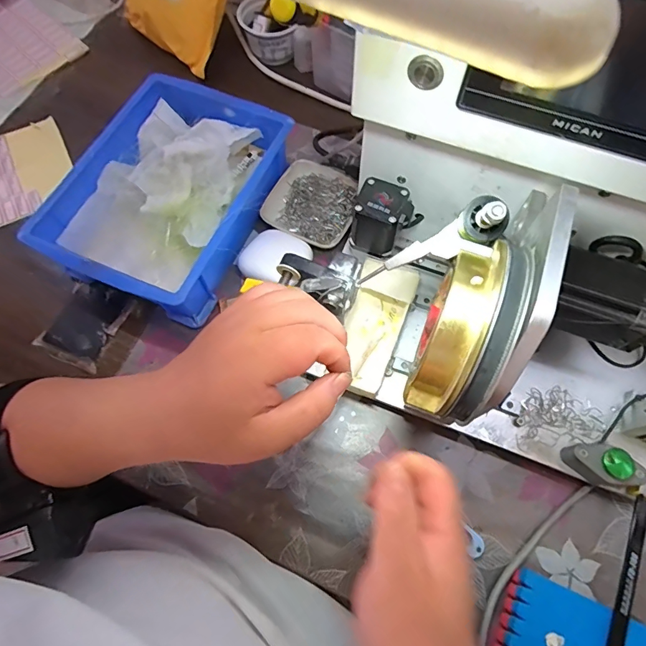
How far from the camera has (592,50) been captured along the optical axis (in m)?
0.09

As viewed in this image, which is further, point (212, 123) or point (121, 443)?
point (212, 123)

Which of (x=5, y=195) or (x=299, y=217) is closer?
(x=299, y=217)

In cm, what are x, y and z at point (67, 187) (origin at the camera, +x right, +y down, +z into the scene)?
(-25.9, -13.8, 44.1)

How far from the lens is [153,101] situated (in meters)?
0.51

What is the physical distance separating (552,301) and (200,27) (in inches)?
22.26

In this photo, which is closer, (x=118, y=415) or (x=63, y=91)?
(x=118, y=415)

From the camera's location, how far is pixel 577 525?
1.229ft

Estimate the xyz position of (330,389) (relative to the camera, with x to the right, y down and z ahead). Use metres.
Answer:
(0.004, 0.037, 0.242)

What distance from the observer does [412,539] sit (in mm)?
217

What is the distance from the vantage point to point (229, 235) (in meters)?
0.43

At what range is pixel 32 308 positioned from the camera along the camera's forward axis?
470 mm

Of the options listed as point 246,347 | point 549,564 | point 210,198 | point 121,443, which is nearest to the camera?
point 246,347

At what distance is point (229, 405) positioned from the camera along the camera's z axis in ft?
0.71

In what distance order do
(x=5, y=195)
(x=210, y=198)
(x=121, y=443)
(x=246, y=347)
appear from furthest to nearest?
(x=5, y=195), (x=210, y=198), (x=121, y=443), (x=246, y=347)

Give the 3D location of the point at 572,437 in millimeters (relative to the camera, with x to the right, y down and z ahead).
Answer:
(224, 103, 383)

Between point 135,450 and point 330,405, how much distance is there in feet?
0.37

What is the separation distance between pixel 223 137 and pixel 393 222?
23.9 cm

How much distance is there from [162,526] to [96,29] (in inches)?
29.85

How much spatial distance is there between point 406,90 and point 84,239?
0.38 meters

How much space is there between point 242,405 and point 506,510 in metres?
0.29

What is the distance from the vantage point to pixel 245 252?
0.47 m

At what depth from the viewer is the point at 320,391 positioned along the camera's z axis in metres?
0.24
